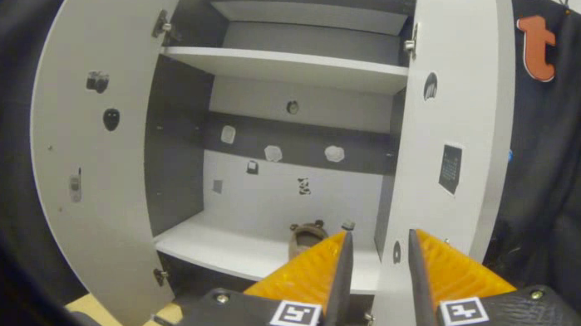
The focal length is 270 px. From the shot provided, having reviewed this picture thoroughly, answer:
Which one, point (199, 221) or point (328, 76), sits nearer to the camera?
point (328, 76)

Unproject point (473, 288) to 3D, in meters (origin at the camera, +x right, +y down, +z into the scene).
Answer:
(0.064, 0.060, 0.076)

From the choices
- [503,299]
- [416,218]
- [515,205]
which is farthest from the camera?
[515,205]

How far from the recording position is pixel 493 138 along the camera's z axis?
0.119 metres

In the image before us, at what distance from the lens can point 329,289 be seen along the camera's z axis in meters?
0.096

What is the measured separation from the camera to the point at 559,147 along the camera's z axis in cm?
50.4

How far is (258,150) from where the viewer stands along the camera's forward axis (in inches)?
28.52

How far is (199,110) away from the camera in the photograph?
26.96 inches

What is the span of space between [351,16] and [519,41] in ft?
1.810

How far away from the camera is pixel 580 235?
0.439 metres

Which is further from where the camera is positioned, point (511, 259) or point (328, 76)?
point (511, 259)

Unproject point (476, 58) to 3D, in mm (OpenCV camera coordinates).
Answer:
(126, -82, 138)

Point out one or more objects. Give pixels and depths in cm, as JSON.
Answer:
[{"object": "bottom shelf", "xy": [219, 244], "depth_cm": 60.3}]

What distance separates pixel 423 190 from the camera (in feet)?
0.792

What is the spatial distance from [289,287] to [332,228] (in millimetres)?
651

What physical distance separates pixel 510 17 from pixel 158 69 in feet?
1.831

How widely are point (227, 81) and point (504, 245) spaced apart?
39.98 inches

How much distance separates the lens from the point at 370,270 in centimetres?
53.4
